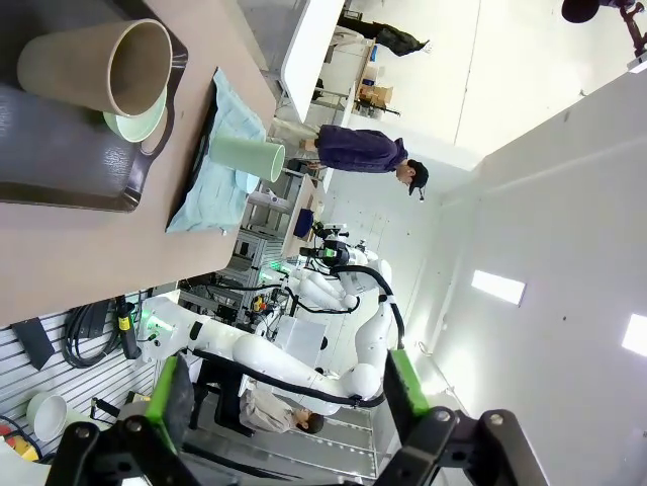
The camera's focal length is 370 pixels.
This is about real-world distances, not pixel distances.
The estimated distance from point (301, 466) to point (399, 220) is 359cm.
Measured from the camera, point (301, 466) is 357cm away.
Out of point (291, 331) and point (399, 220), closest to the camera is point (291, 331).
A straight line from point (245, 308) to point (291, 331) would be 46cm long.
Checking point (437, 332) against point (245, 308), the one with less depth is point (245, 308).
